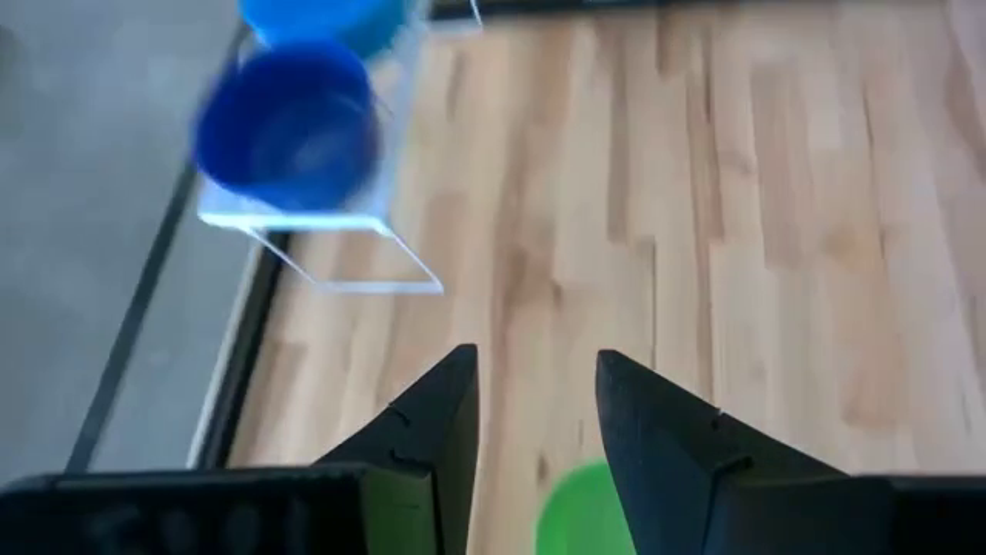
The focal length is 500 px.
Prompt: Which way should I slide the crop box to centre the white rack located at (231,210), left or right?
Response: Left.

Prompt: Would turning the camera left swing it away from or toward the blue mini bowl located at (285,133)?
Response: Toward.

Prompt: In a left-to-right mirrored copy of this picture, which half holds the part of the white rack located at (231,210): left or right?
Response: Right.

